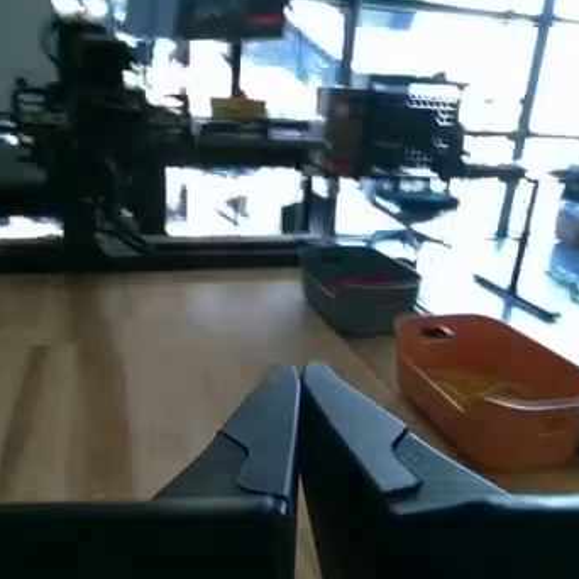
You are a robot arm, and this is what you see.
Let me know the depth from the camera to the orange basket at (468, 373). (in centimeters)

approximately 49.2 cm

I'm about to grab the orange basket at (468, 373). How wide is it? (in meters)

approximately 0.152 m

